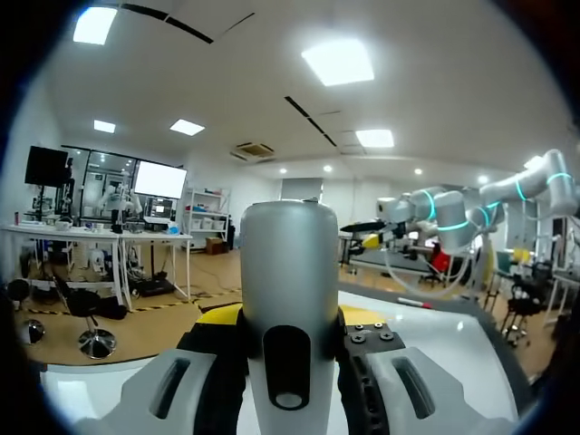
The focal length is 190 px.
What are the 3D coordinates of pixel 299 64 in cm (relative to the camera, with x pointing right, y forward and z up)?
(5.2, 151.4, 169.9)

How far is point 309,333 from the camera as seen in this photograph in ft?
0.244

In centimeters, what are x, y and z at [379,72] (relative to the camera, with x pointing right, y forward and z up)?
(89.3, 139.5, 161.1)

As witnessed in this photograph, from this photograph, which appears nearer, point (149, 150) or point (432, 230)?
point (432, 230)

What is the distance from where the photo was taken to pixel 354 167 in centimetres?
430.4

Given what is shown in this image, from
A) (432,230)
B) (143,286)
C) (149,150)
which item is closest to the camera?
(432,230)

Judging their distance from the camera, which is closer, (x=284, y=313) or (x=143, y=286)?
(x=284, y=313)

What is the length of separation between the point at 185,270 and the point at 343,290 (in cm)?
292.5

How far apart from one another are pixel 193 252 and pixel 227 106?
10.583 feet

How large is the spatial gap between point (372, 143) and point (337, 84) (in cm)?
165.1

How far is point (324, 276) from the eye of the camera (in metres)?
0.082

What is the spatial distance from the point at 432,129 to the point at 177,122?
432.8 cm

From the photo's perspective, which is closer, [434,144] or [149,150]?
[434,144]

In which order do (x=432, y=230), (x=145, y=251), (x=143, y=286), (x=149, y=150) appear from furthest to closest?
(x=149, y=150) → (x=145, y=251) → (x=143, y=286) → (x=432, y=230)

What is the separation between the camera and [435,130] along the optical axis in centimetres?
208.4

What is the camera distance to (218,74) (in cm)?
163.6

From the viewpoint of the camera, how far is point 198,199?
4373mm

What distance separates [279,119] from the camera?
2.770 m

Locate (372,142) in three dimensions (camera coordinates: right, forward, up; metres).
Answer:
(1.431, 3.076, 1.496)

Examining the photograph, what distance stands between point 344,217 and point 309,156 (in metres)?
1.851

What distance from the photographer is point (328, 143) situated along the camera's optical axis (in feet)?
11.513

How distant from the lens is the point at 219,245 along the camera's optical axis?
14.475ft

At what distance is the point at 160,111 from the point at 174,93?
63.9cm
